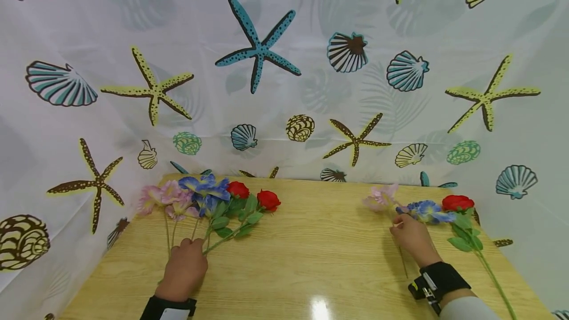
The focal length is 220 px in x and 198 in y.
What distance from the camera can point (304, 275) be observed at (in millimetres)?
511

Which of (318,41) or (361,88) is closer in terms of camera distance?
(318,41)

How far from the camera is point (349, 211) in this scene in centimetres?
67.4

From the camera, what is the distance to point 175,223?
1.989ft

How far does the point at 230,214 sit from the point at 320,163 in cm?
33.5

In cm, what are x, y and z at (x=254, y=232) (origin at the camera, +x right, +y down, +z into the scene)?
(-7.6, 22.0, 60.5)

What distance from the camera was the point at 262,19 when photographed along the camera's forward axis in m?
0.464

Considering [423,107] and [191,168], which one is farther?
[191,168]

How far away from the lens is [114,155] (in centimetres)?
55.6

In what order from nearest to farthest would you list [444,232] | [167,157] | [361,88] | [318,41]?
[318,41], [361,88], [444,232], [167,157]

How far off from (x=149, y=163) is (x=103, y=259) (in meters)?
0.293

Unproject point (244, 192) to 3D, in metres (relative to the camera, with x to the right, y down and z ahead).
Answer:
(-0.116, 0.112, 0.678)

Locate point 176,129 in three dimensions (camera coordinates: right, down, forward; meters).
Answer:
(-0.310, -0.097, 0.650)

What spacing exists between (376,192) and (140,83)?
653mm

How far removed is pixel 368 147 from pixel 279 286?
47.9 centimetres

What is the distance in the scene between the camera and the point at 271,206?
637 millimetres

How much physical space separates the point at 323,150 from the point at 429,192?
0.403m

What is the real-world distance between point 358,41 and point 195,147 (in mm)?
549

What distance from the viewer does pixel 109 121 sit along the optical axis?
1.736 ft

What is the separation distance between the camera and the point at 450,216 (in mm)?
614

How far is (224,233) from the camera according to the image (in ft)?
1.950

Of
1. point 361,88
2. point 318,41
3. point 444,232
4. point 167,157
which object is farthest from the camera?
point 167,157
